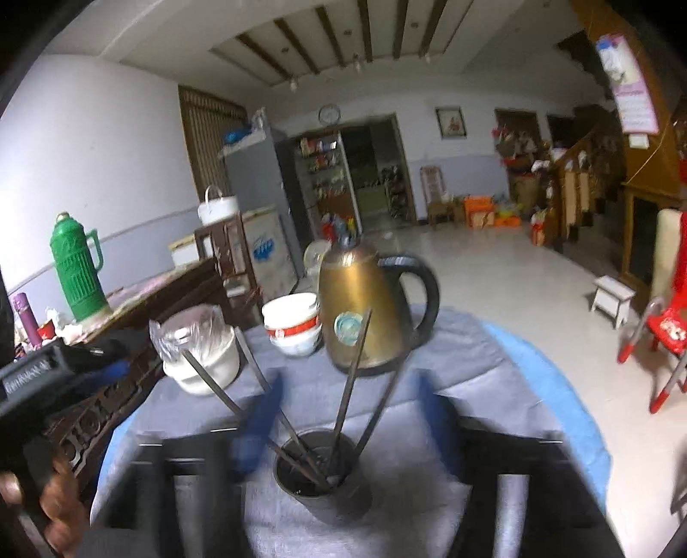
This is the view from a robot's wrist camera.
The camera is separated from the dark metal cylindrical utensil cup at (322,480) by 0.2 m.
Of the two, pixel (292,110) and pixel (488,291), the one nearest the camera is pixel (488,291).
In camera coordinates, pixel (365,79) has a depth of 3.2 m.
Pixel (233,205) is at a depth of 1.7 m.
